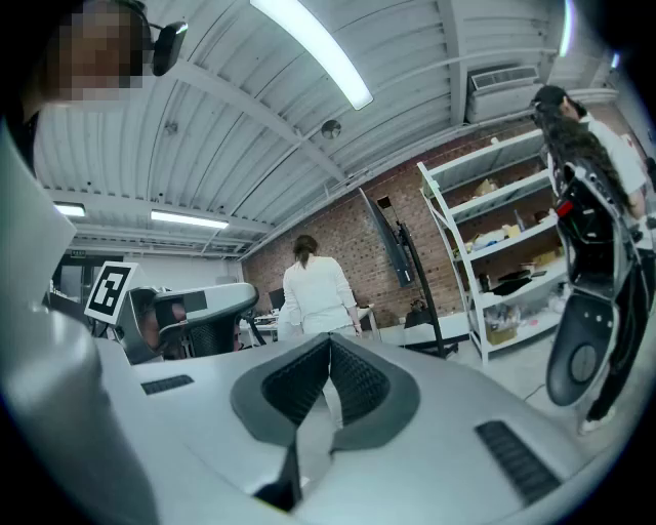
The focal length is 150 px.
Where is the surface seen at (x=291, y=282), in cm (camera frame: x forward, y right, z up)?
(118.5, -30.0, -17.9)

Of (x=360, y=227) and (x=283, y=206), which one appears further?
(x=283, y=206)

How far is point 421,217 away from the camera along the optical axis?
1.76 metres

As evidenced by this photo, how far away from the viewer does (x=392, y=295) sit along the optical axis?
1.95m

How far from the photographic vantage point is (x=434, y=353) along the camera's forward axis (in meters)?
1.41

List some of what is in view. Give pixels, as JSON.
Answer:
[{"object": "screen", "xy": [392, 240]}]

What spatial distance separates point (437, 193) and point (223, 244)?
14.357 feet

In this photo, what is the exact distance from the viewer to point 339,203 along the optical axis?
2.43 metres

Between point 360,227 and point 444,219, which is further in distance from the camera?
point 360,227

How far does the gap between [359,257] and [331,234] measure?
62.2 cm

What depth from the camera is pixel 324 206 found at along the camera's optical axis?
102.13 inches

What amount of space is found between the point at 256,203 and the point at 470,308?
11.510 feet

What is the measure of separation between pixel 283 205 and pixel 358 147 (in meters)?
1.71

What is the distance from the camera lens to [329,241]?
2.52 meters

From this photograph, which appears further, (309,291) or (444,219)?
(444,219)

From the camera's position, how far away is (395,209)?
195.0cm

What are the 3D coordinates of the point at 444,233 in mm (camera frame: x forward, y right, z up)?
(1551, 1331, 307)

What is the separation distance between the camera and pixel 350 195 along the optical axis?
7.663 feet
